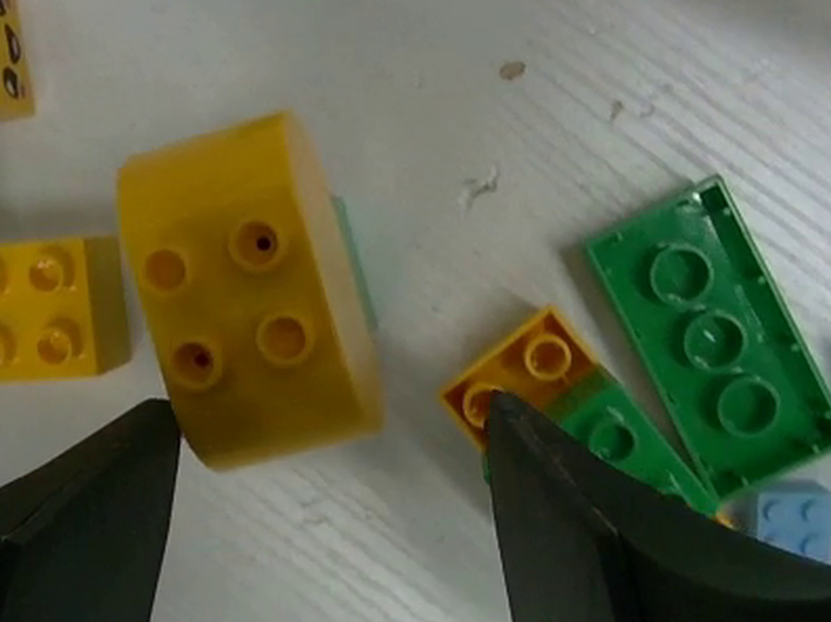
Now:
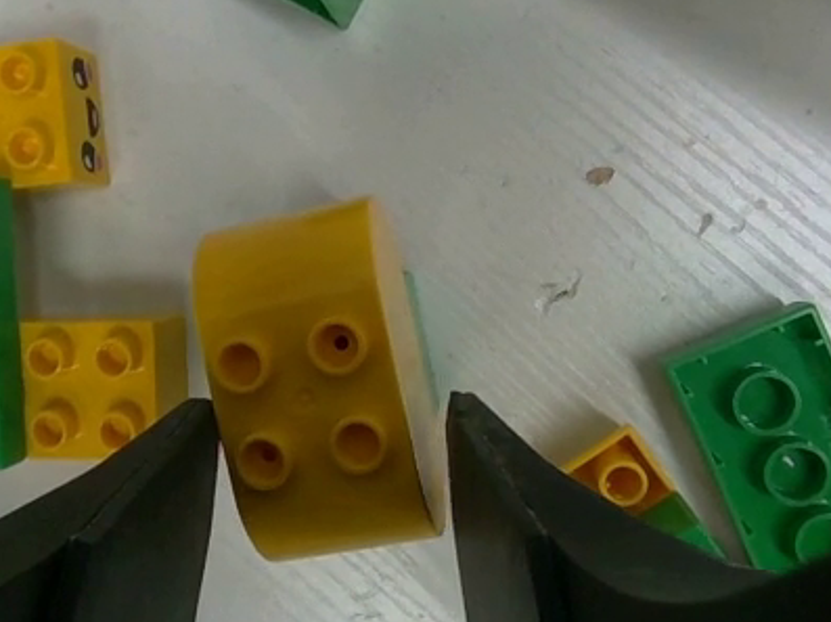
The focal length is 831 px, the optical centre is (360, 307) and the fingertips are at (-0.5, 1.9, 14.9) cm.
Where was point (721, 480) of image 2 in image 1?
[643, 353]
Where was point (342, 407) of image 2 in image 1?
[267, 304]
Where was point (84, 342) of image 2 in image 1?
[16, 263]
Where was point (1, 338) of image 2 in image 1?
out of view
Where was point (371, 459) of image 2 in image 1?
[298, 353]
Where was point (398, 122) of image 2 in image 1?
[314, 32]
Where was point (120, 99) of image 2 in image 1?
[39, 26]
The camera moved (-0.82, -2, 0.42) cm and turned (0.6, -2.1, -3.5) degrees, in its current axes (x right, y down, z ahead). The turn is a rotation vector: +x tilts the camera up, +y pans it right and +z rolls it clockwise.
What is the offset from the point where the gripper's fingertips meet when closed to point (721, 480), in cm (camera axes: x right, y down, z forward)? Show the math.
In image 1: (643, 353)
Lens distortion: small
Corrected for the turn = (643, 353) rotated by (-0.6, 2.1, 3.5) degrees = (674, 381)
Disparity in y = 381 - 480 = -99 px
Pixels from centre = 381 - 307 = 74 px
Depth = (focal length * move down - pixels from centre * move ahead) / disparity = (831 * (-2) - 74 * 0.42) / (-99) = (-1662 - 31.08) / (-99) = -1693.08 / (-99) = 17.1 cm
Right of the camera = (x - centre x) * depth / focal length = (721 - 360) * 17.1 / 831 = 7.4 cm
Down from the camera = (y - centre y) * depth / focal length = (480 - 307) * 17.1 / 831 = 3.6 cm
Offset = (right, down, depth) - fingertips = (7.4, 3.6, 17.1) - (-0.5, 1.9, 14.9) = (7.9, 1.7, 2.2) cm
Would closing now pinch that exact spot? no
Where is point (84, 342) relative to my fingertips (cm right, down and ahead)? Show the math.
In image 1: (16, 263)
Lens distortion: small
Corrected for the turn = (16, 263) rotated by (-0.6, 2.1, 3.5) degrees = (54, 253)
Disparity in y = 253 - 342 = -89 px
Pixels from centre = 253 - 307 = -54 px
Depth = (focal length * move down - pixels from centre * move ahead) / disparity = (831 * (-2) - (-54) * 0.42) / (-89) = (-1662 - (-22.68)) / (-89) = -1639.32 / (-89) = 18.4 cm
Right of the camera = (x - centre x) * depth / focal length = (84 - 360) * 18.4 / 831 = -6.1 cm
Down from the camera = (y - centre y) * depth / focal length = (342 - 307) * 18.4 / 831 = 0.8 cm
Offset = (right, down, depth) - fingertips = (-6.1, 0.8, 18.4) - (-0.5, 1.9, 14.9) = (-5.6, -1.1, 3.5) cm
Would closing now pinch that exact spot? no
